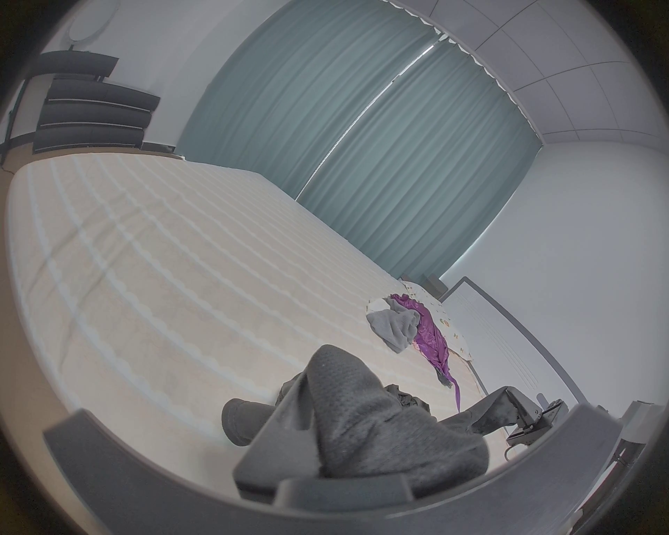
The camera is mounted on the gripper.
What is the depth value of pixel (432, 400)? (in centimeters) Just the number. 44.0
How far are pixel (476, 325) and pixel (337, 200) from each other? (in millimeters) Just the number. 1574
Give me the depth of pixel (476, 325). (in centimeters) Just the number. 108.9
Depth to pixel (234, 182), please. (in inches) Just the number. 30.6
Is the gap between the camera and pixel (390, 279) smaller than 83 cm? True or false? false
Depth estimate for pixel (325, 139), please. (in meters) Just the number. 1.408
